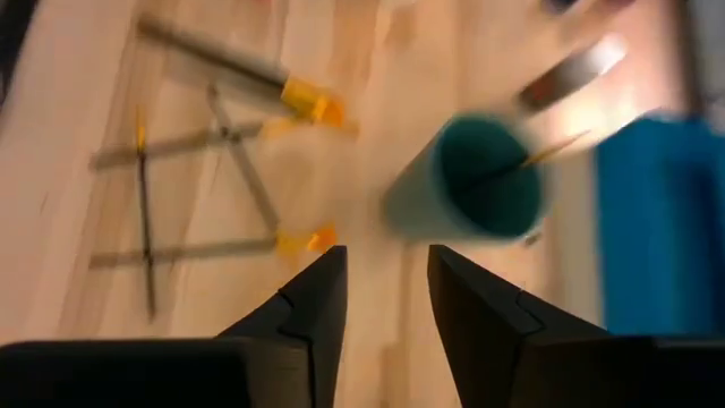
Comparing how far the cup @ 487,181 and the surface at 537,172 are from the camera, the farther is the cup @ 487,181.
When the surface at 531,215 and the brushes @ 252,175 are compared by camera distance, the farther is the brushes @ 252,175.
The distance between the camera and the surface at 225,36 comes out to 32 centimeters.
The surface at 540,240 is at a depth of 38 centimeters.
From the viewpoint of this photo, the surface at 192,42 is 31 centimeters away.
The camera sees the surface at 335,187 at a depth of 32 centimeters.
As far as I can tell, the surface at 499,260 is 36 centimeters from the camera.
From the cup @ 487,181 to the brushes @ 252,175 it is 18 centimeters.
